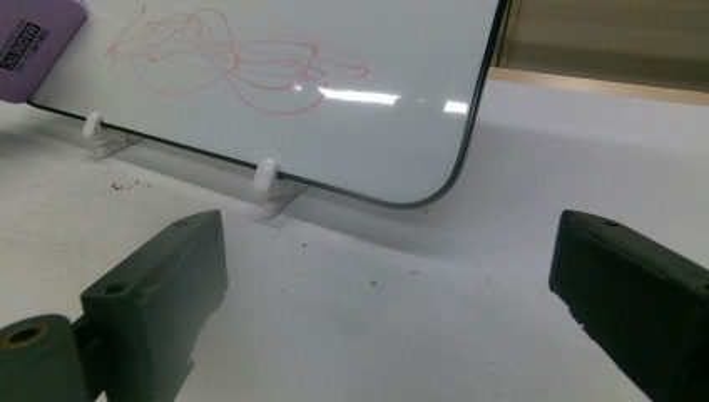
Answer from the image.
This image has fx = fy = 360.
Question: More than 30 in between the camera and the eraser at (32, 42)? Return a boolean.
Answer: false

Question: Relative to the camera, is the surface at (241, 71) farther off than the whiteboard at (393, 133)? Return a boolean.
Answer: true

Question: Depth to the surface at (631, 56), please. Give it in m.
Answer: Close to 0.95 m.

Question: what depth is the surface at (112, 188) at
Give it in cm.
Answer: Somewhere near 26 cm.

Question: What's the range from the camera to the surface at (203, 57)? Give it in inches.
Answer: Looks like 10 in.

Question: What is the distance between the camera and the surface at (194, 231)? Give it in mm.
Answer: Around 80 mm.

